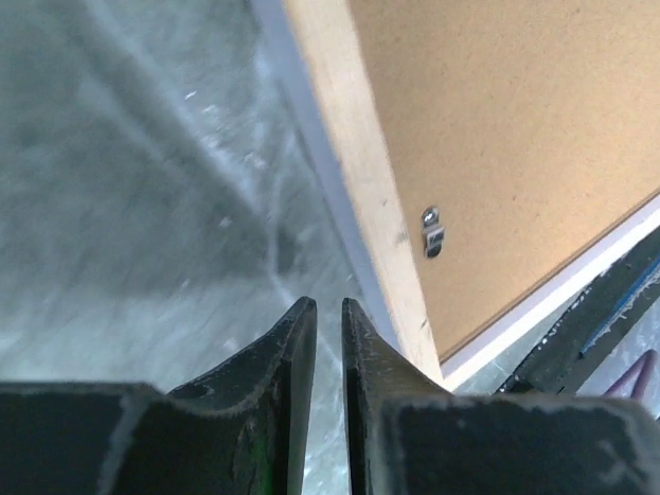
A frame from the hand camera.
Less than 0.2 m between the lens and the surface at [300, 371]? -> Yes
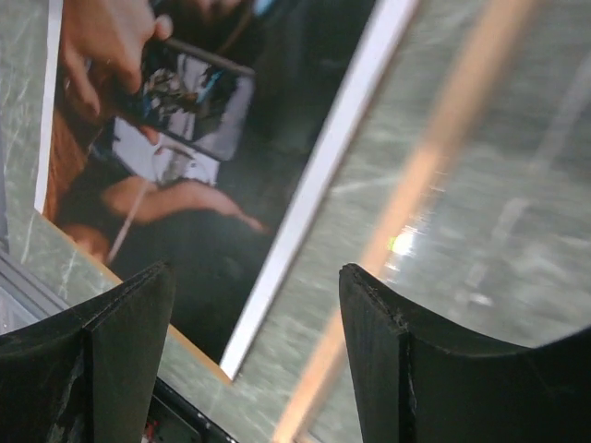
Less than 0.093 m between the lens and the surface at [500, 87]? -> No
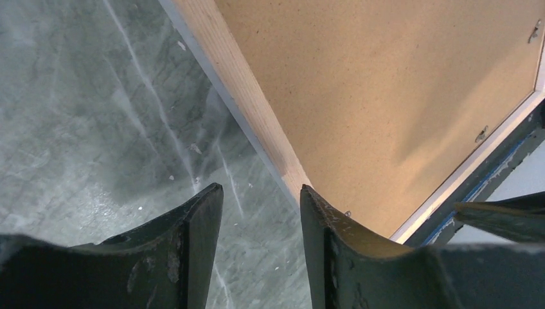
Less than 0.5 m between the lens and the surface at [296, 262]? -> Yes
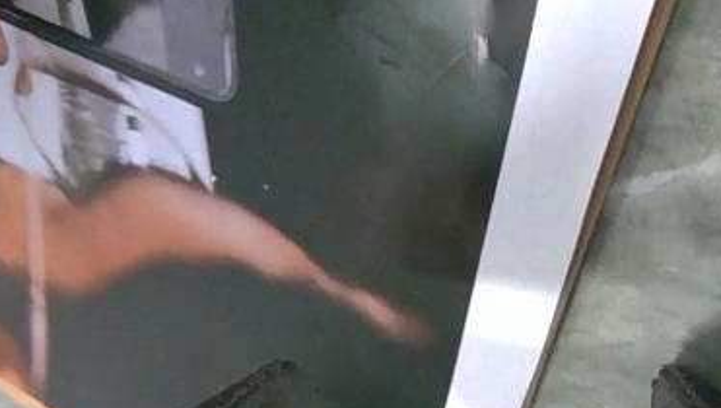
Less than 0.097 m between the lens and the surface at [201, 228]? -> No
